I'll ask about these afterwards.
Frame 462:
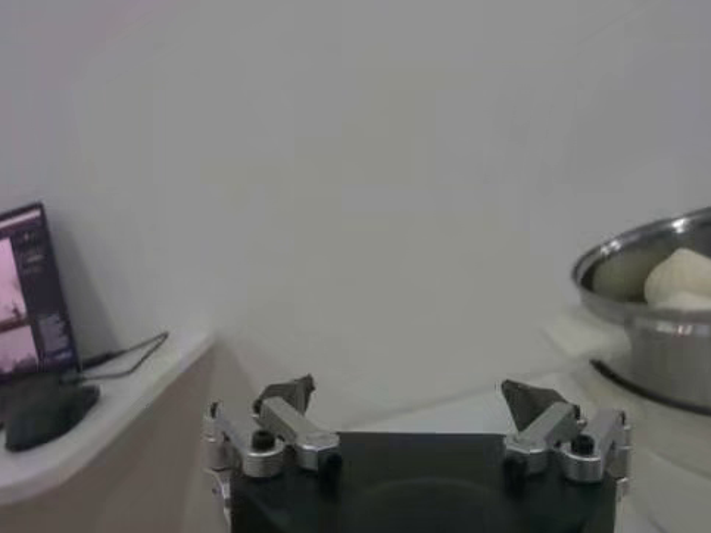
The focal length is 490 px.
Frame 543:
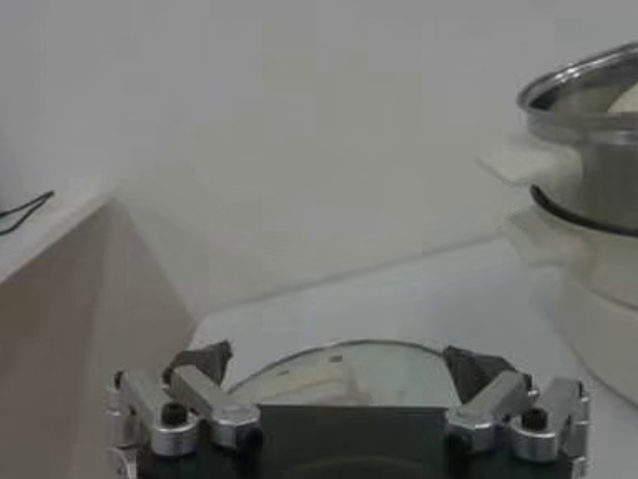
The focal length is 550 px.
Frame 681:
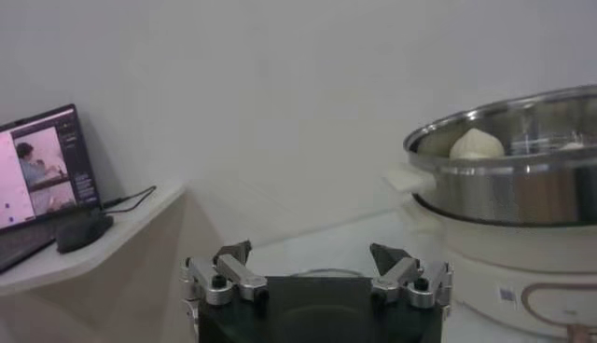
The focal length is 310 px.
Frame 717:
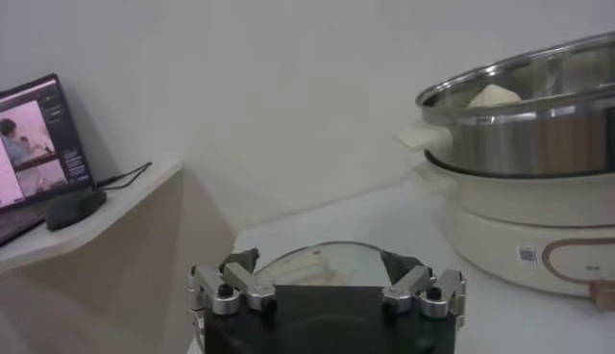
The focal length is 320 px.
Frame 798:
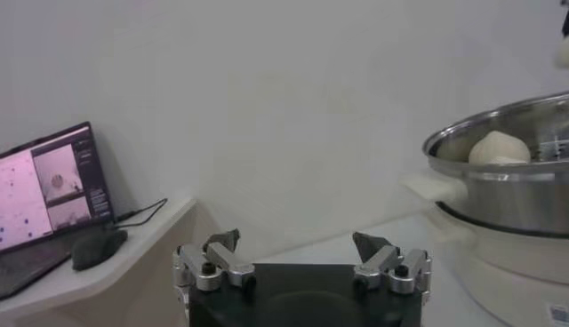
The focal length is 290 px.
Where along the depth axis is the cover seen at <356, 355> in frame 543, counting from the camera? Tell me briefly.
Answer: About 22.1 in.
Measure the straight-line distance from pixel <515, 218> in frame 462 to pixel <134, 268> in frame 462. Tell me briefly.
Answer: Straight line: 22.2 in.
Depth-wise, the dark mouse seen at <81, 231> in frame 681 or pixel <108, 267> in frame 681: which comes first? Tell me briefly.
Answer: It's the dark mouse seen at <81, 231> in frame 681.
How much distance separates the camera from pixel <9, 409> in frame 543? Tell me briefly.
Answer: It's 33.4 in away.
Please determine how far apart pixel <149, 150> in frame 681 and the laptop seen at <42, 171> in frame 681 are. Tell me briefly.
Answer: roughly 10.1 in
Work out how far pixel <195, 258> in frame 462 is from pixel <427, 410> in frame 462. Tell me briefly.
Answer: About 16.2 in, straight-line.
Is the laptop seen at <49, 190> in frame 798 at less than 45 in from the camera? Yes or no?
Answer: Yes.
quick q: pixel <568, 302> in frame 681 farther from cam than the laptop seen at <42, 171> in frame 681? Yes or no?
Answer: No.
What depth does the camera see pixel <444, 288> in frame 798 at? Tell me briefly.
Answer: Roughly 17.7 in.
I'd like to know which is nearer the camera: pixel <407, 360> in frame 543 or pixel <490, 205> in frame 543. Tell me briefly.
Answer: Pretty sure it's pixel <407, 360> in frame 543.
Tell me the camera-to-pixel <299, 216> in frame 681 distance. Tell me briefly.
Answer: About 29.7 in from the camera.
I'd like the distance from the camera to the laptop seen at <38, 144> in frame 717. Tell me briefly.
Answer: Close to 26.9 in.
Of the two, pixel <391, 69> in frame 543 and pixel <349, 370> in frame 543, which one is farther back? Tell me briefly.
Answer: Pixel <391, 69> in frame 543 is further away.
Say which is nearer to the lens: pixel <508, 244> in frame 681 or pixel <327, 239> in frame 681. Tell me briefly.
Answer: It looks like pixel <508, 244> in frame 681 is nearer.
